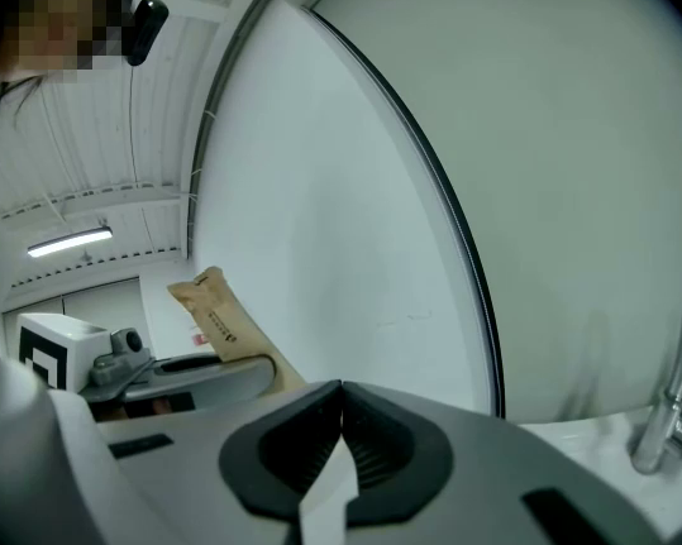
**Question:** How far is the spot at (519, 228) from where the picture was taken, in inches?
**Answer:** 8.1 inches

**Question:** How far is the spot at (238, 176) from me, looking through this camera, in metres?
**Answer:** 0.760 metres

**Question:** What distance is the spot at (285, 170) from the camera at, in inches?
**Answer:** 18.8 inches

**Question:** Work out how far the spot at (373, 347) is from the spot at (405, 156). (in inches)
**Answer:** 13.1 inches

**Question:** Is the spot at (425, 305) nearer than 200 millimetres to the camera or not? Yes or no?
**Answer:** No

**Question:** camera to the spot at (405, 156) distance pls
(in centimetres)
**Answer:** 26.6 centimetres

